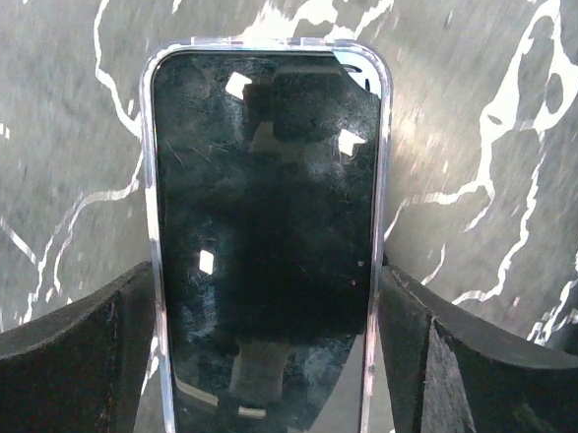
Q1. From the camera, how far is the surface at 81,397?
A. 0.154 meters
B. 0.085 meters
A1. B

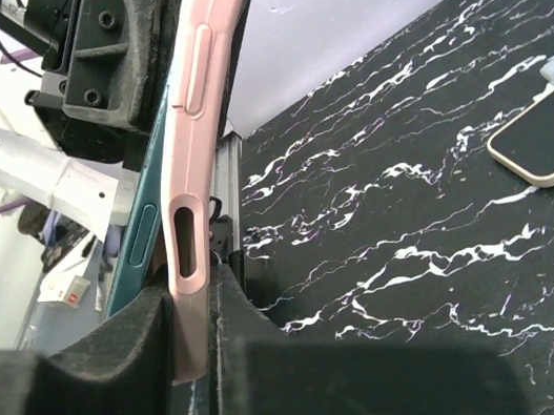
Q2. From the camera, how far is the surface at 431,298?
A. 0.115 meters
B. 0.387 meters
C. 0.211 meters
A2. B

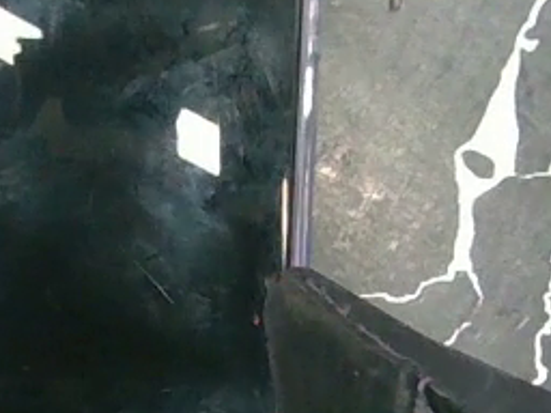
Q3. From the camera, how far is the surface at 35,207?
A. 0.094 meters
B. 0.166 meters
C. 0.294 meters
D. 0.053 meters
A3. B

